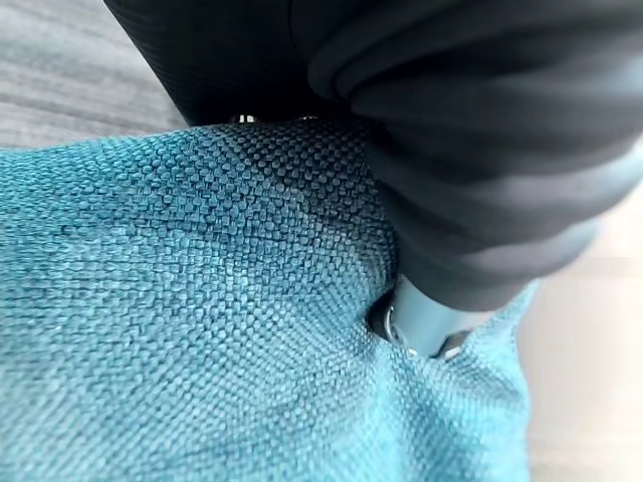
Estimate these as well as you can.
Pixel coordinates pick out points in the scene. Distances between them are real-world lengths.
Straight-line distance, the point at (424, 202) to the point at (42, 383): twelve centimetres.
The depth of the point at (42, 383) is ten centimetres.
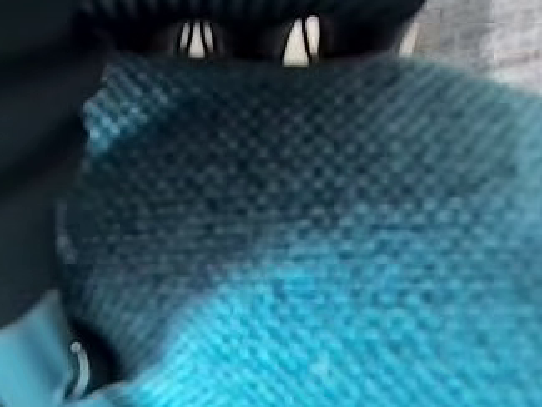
Straight-line distance, the point at (352, 286) to the point at (82, 134): four centimetres.
The depth of the point at (162, 107) is eight centimetres.
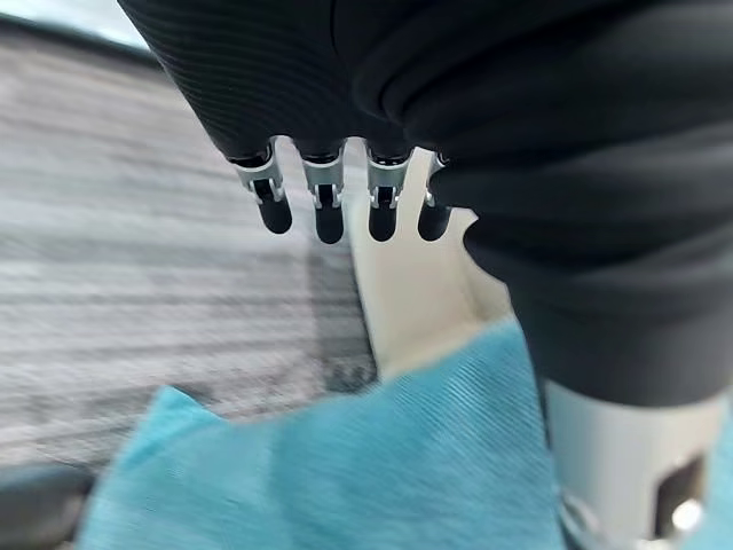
Straight-line distance, the point at (498, 242) to the point at (356, 77): four centimetres.
The depth of the point at (225, 108) is nine centimetres.
